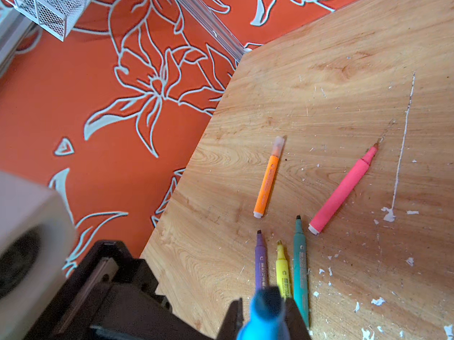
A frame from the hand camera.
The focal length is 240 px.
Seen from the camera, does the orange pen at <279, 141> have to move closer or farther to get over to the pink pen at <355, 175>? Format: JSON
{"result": "closer"}
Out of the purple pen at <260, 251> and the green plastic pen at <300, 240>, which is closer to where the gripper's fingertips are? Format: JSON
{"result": "green plastic pen"}
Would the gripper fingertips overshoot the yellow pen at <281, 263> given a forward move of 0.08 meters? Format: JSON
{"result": false}
